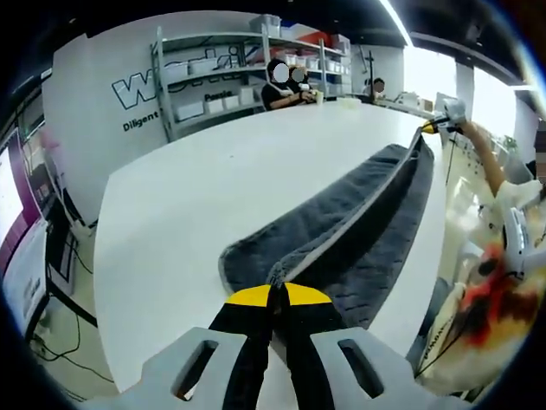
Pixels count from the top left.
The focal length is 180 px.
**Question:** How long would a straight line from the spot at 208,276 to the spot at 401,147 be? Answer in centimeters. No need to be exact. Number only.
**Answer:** 71

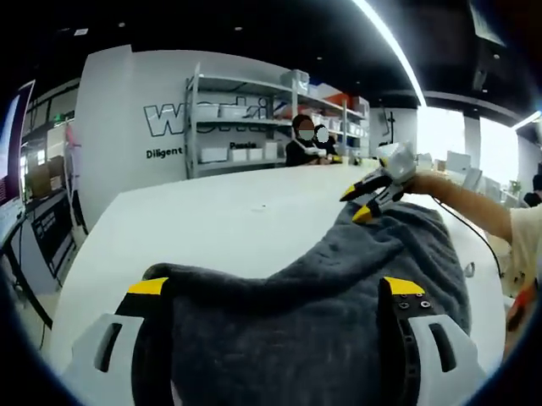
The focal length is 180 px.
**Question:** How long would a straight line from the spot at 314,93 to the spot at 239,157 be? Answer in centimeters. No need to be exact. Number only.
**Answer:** 184

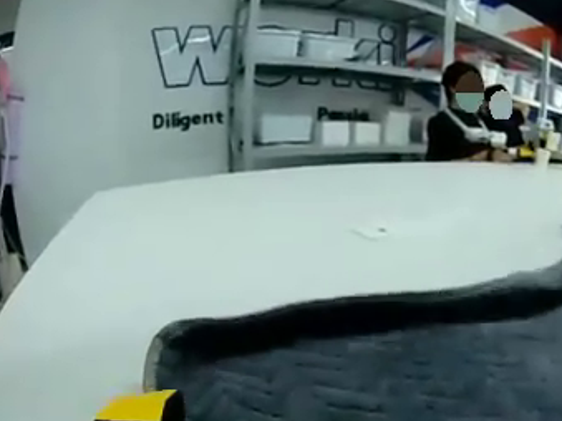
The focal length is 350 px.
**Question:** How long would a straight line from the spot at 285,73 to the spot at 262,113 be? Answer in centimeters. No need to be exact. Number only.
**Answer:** 36

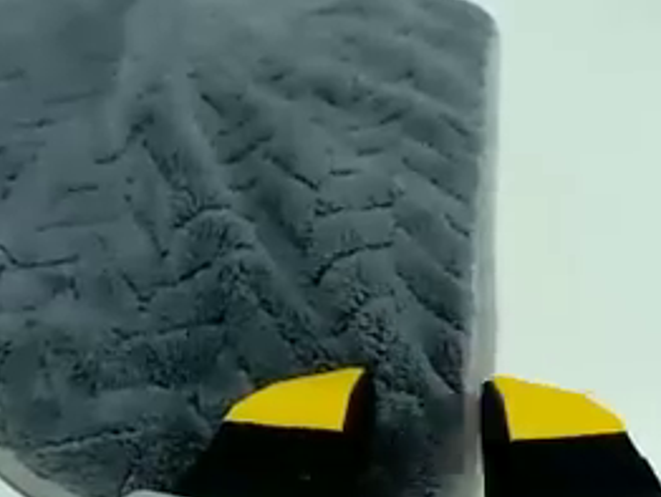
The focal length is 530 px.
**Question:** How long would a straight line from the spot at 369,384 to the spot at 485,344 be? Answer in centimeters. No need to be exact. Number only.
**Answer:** 4

